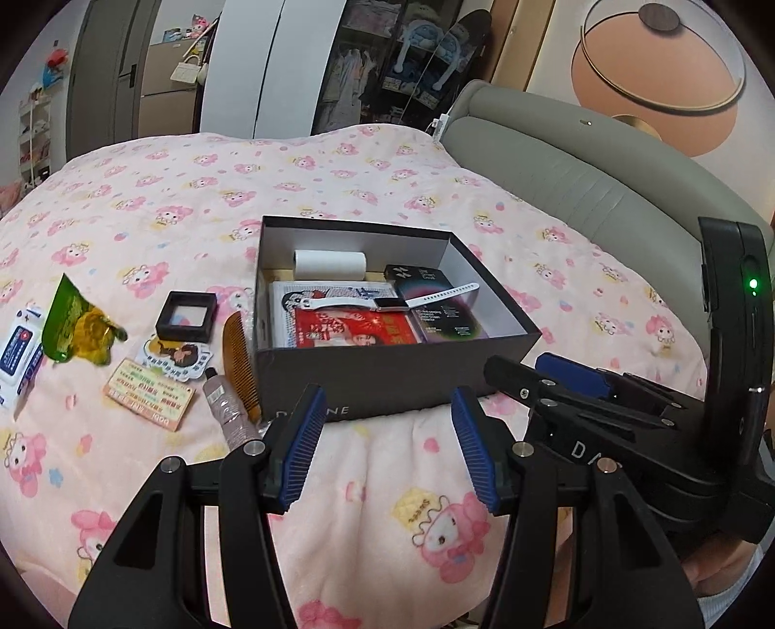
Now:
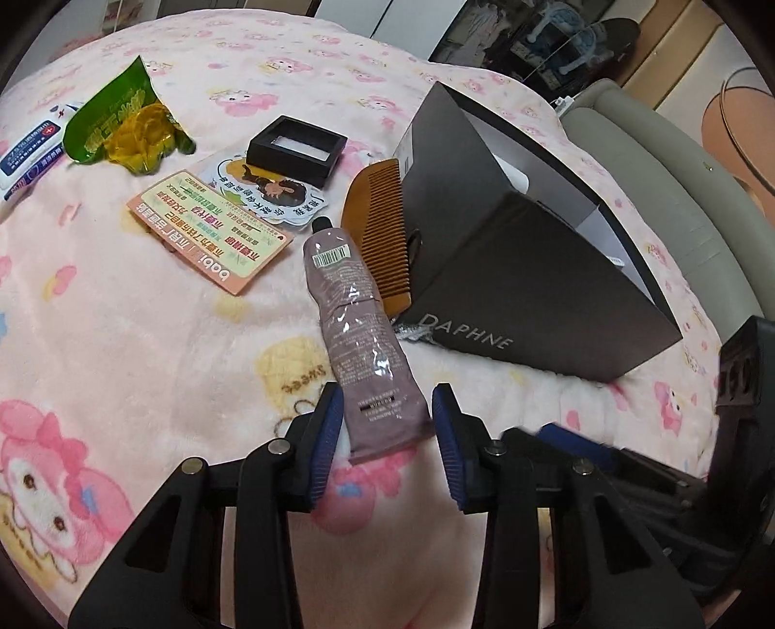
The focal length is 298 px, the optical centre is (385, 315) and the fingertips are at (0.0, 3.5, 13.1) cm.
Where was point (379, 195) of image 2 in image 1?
[235, 343]
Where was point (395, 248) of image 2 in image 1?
[247, 378]
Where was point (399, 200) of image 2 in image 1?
[244, 345]
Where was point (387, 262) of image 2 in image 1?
[245, 388]
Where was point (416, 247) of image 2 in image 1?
[255, 376]
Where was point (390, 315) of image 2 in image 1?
[253, 420]
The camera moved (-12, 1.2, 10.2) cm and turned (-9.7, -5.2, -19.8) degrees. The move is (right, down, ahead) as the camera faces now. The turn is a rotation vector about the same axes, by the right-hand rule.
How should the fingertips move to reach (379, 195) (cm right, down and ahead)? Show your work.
In image 1: (235, 343)
Lens distortion: too large to triangulate
Depth by eye ≈ 19.2 cm
Right of the camera ≈ -0.4 cm
Down from the camera ≈ -8.2 cm
From the fingertips = (right, down, depth) - fingertips = (-0.4, -8.2, 19.2) - (0.0, 3.5, 13.1) = (-0.4, -11.7, 6.1) cm
If I closed now, would that point be between the fingertips? no
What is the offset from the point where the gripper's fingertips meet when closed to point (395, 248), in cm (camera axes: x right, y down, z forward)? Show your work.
In image 1: (247, 378)
Lens distortion: too large to triangulate
Depth by eye ≈ 17.2 cm
Right of the camera = (x - centre x) × depth / focal length = (395 - 385) × 17.2 / 298 = 0.6 cm
Down from the camera = (y - centre y) × depth / focal length = (248 - 315) × 17.2 / 298 = -3.9 cm
From the fingertips = (right, down, depth) - fingertips = (0.6, -3.9, 17.2) - (0.0, 3.5, 13.1) = (0.6, -7.4, 4.1) cm
If I closed now, would that point be between the fingertips? no
